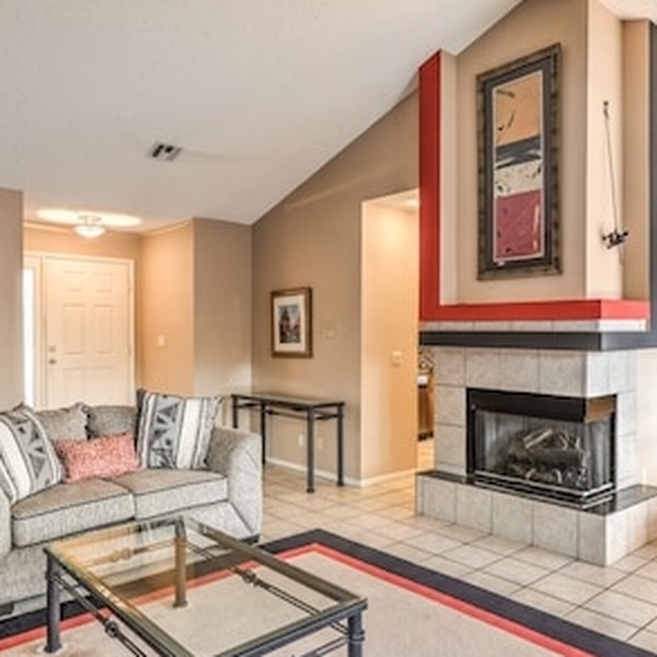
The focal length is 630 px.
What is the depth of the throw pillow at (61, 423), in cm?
373.2
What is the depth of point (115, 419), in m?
3.93
